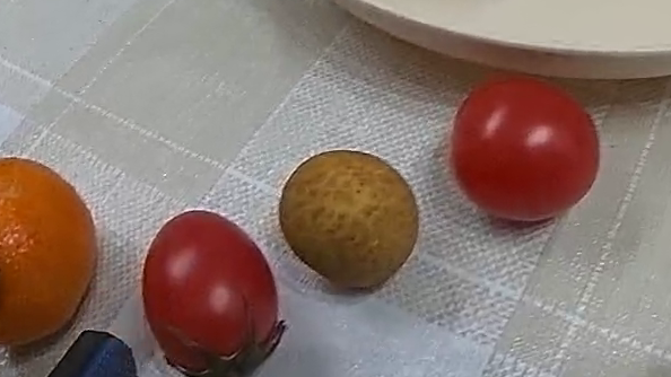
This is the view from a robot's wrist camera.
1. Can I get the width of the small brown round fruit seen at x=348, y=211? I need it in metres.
0.027m.
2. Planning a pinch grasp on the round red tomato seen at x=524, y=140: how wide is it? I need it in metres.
0.029m.
